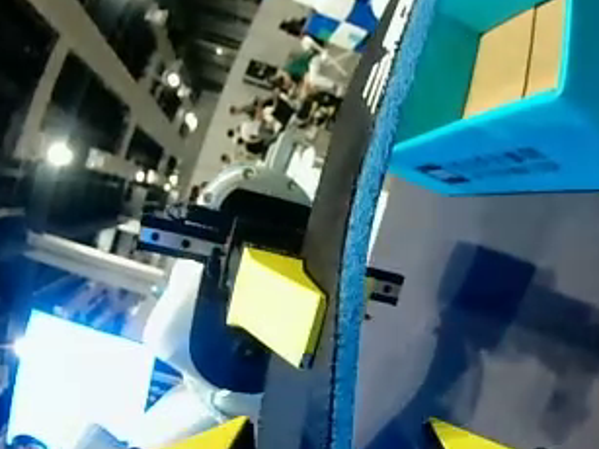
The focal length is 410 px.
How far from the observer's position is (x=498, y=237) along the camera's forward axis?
0.437 metres

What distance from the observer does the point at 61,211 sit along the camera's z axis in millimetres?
6118

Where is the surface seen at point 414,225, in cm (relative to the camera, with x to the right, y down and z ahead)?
(18.9, 0.0, 65.9)

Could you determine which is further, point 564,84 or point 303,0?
point 303,0

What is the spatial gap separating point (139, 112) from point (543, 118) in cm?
804.1

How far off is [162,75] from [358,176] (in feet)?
27.713

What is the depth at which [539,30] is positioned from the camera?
1.438 feet

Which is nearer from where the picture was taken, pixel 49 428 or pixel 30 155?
pixel 49 428

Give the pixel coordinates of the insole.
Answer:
(342, 282)

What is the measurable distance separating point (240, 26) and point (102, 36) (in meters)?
2.930

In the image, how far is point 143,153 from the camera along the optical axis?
24.006ft

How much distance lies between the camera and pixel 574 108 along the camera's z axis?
210 mm

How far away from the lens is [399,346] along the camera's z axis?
1.912 ft

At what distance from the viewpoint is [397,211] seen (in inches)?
29.28

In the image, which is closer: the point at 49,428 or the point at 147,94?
the point at 49,428

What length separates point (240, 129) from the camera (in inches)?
273.25

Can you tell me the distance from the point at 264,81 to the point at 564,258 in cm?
714.0

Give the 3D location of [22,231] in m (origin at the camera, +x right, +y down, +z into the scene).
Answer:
(-4.330, -0.026, 5.362)
